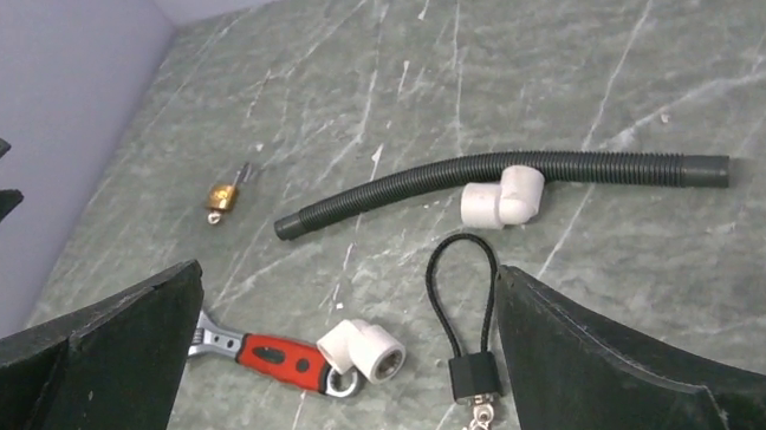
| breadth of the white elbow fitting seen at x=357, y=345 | 0.06 m |
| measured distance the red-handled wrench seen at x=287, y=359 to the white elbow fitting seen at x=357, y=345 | 0.08 m |
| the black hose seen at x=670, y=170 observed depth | 0.37 m |
